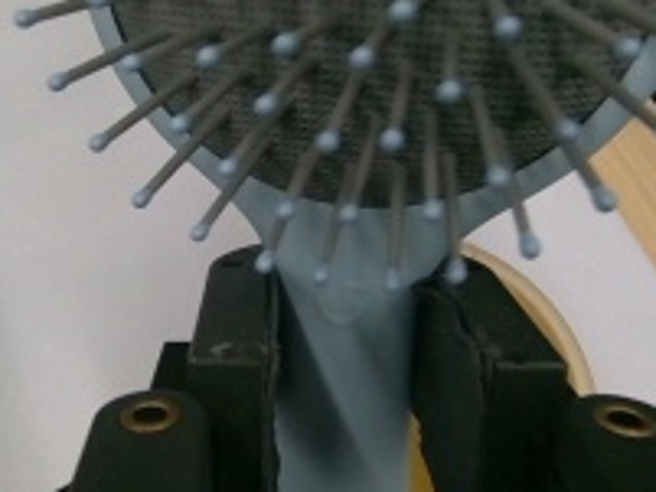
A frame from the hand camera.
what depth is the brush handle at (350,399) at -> 9.5 centimeters
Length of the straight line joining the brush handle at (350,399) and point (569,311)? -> 26.5 centimeters
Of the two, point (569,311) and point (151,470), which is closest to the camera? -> Point (151,470)
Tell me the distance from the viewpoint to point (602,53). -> 7.8 centimeters
